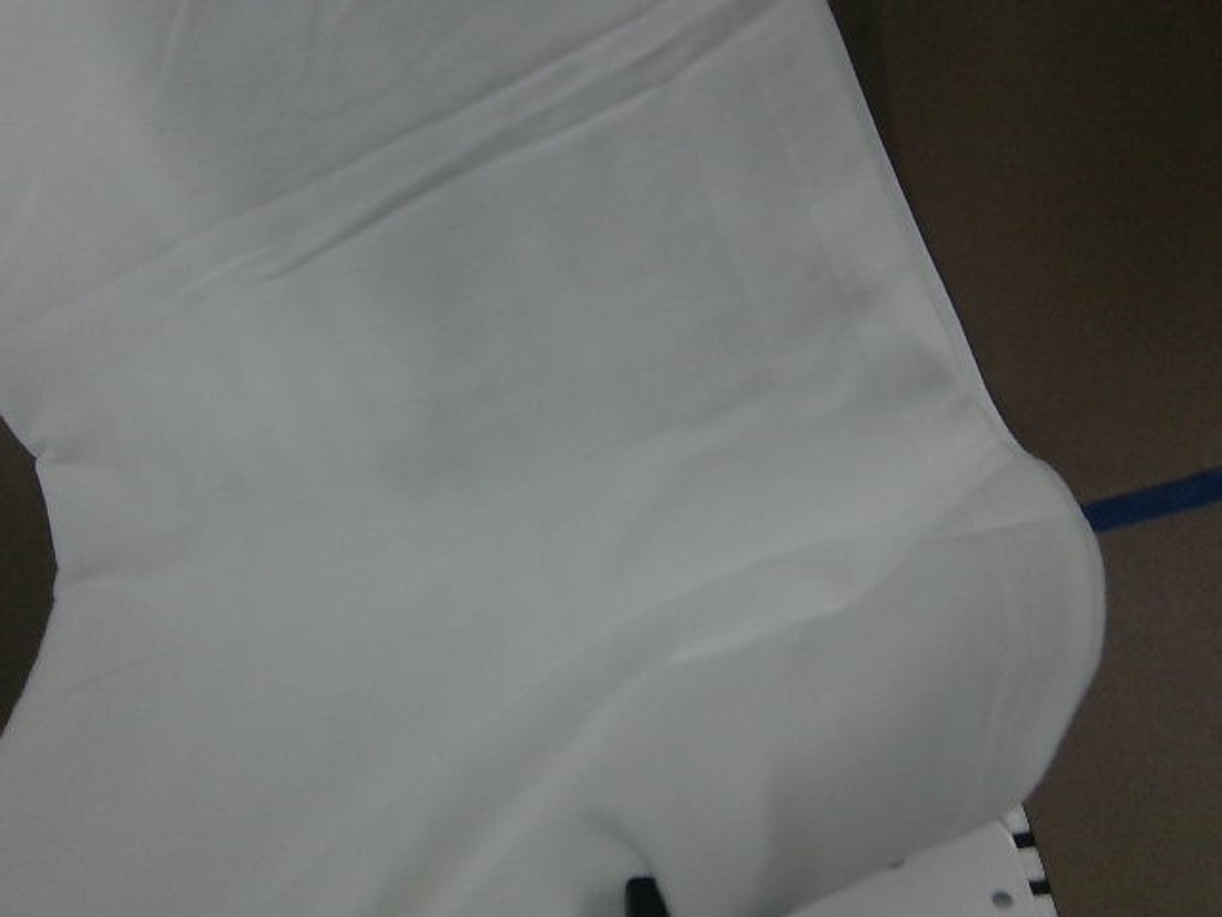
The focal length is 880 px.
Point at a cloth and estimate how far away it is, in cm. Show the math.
Position in the image: (554, 520)
Endpoints: (37, 458), (1030, 458)
Size in the image = 1030 - 37 = 993 px
Actual size: about 38.2 cm
Distance = focal length * actual size / size in the image = 880 * 38.2 / 993 = 33.9 cm
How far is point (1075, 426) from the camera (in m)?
0.268
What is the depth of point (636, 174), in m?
0.276
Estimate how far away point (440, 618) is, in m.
0.320
